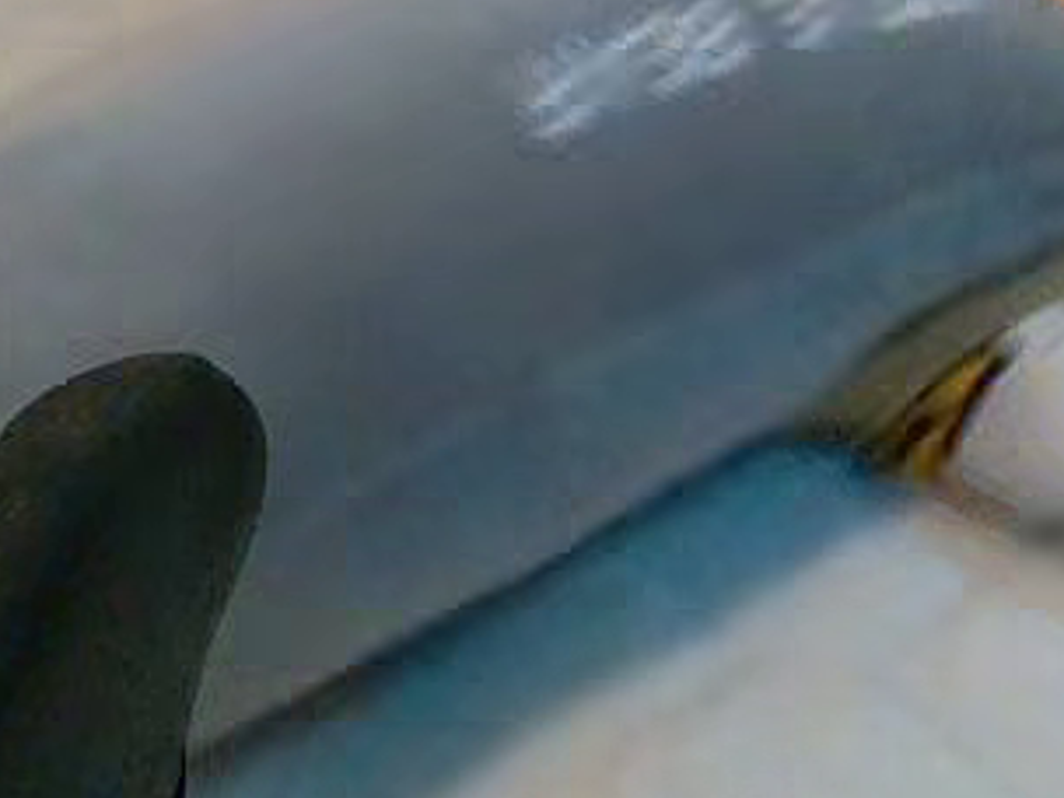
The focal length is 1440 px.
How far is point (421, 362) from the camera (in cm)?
31.3
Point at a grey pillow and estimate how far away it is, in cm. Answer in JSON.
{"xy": [544, 215], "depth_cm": 32.6}
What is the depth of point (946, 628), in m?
0.38
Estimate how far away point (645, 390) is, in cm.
34.9
